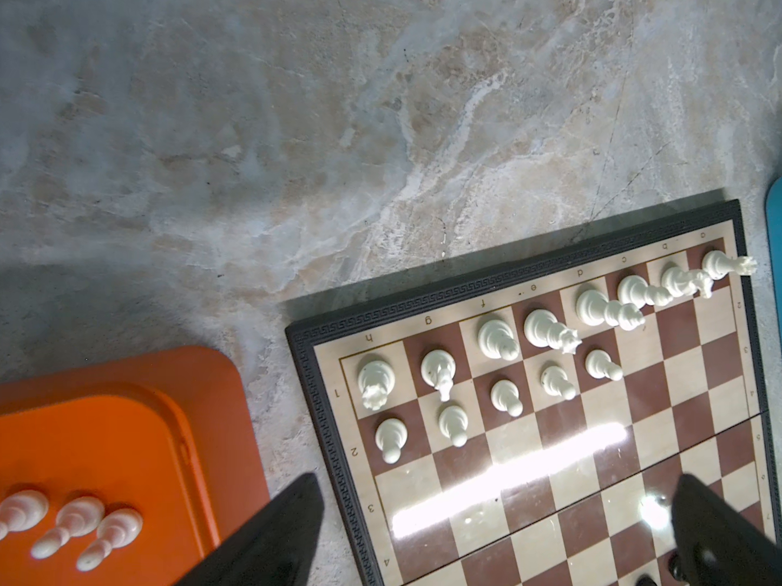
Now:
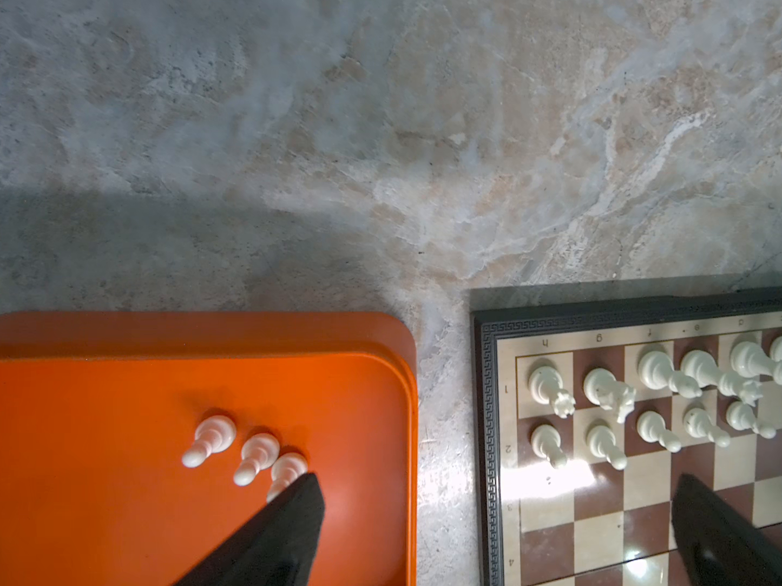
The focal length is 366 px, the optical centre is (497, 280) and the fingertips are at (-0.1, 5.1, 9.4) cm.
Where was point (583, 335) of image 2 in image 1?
[409, 321]
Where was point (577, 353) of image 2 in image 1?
[407, 340]
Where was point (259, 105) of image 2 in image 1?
out of view
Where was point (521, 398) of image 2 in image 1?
[356, 398]
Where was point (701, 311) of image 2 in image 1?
[534, 271]
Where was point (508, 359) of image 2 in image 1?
[331, 363]
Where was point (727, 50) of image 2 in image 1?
[510, 6]
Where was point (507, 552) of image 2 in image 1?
[380, 553]
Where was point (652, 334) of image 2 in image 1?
[486, 305]
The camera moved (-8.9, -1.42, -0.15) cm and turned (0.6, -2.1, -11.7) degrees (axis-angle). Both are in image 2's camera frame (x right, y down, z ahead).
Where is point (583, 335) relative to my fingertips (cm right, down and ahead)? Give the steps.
In image 1: (409, 321)
Lens distortion: small
Without the rotation = (409, 321) rotated by (-0.6, 2.1, 11.7) degrees = (416, 307)
Shift in x = 416 - 583 = -167 px
Pixels from centre = 416 - 497 = -81 px
Depth = (focal length * move right - pixels from centre * move ahead) / shift = (366 * (-8.9) - (-81) * (-0.15)) / (-167) = (-3257.4 - 12.15) / (-167) = -3269.55 / (-167) = 19.6 cm
Right of the camera ~ 4.6 cm
Down from the camera ~ 2.7 cm
Offset = (right, down, depth) - fingertips = (4.6, 2.7, 19.6) - (-0.1, 5.1, 9.4) = (4.7, -2.4, 10.2) cm
Would the fingertips close on that exact spot? no
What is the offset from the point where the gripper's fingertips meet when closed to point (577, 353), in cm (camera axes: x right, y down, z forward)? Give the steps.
In image 1: (407, 340)
Lens distortion: small
Without the rotation = (407, 340) rotated by (-0.6, 2.1, 11.7) degrees = (410, 325)
Shift in x = 410 - 577 = -167 px
Pixels from centre = 410 - 497 = -87 px
Depth = (focal length * move right - pixels from centre * move ahead) / shift = (366 * (-8.9) - (-87) * (-0.15)) / (-167) = (-3257.4 - 13.05) / (-167) = -3270.45 / (-167) = 19.6 cm
Right of the camera ~ 4.3 cm
Down from the camera ~ 3.6 cm
Offset = (right, down, depth) - fingertips = (4.3, 3.6, 19.6) - (-0.1, 5.1, 9.4) = (4.4, -1.5, 10.2) cm
Would the fingertips close on that exact spot? no
